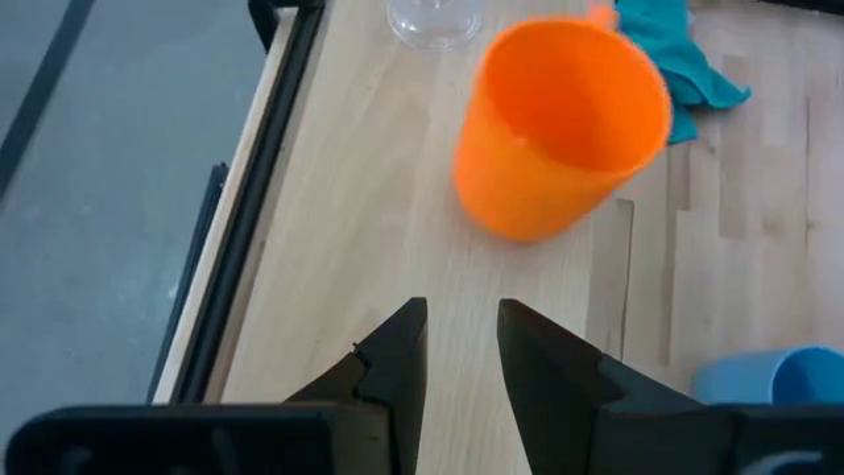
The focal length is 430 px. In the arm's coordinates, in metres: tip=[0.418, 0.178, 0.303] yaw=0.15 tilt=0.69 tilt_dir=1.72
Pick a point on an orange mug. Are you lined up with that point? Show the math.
Orange mug: at (567, 124)
Spot straight below the gripper: (445, 358)
Error right in the image ~ 0.068 m
Error up in the image ~ 0.119 m
Image right, in the arm's axes = (cos(yaw), sin(yaw)) = (cos(0.15), sin(0.15)) = (0.989, 0.149)
Image up, in the arm's axes = (-sin(yaw), cos(yaw)) = (-0.149, 0.989)
Move = error right * image right + error up * image up = 0.068 * (0.989, 0.149) + 0.119 * (-0.149, 0.989) = (0.050, 0.128) m
Goal = tip + move = (0.418, 0.178) + (0.050, 0.128) = (0.468, 0.306) m
Distance to move = sqrt(0.050**2 + 0.128**2) = 0.137 m
Lined up (within 0.02 m)? 0.137 >= 0.02, so no
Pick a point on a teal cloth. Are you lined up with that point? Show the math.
Teal cloth: at (654, 27)
Spot straight below the gripper: (445, 358)
Error right in the image ~ 0.219 m
Error up in the image ~ 0.324 m
Image right, in the arm's axes = (cos(yaw), sin(yaw)) = (cos(0.15), sin(0.15)) = (0.989, 0.149)
Image up, in the arm's axes = (-sin(yaw), cos(yaw)) = (-0.149, 0.989)
Move = error right * image right + error up * image up = 0.219 * (0.989, 0.149) + 0.324 * (-0.149, 0.989) = (0.168, 0.353) m
Goal = tip + move = (0.418, 0.178) + (0.168, 0.353) = (0.586, 0.531) m
Distance to move = sqrt(0.168**2 + 0.353**2) = 0.391 m
Lined up (within 0.02 m)? 0.391 >= 0.02, so no
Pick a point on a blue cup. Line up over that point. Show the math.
Blue cup: at (795, 375)
Spot straight below the gripper: (445, 358)
Error right in the image ~ 0.291 m
Error up in the image ~ -0.008 m
Image right, in the arm's axes = (cos(yaw), sin(yaw)) = (cos(0.15), sin(0.15)) = (0.989, 0.149)
Image up, in the arm's axes = (-sin(yaw), cos(yaw)) = (-0.149, 0.989)
Move = error right * image right + error up * image up = 0.291 * (0.989, 0.149) + (-0.008) * (-0.149, 0.989) = (0.289, 0.035) m
Goal = tip + move = (0.418, 0.178) + (0.289, 0.035) = (0.707, 0.213) m
Distance to move = sqrt(0.289**2 + 0.035**2) = 0.291 m
Lined up already (within 0.02 m)? 0.291 >= 0.02, so no
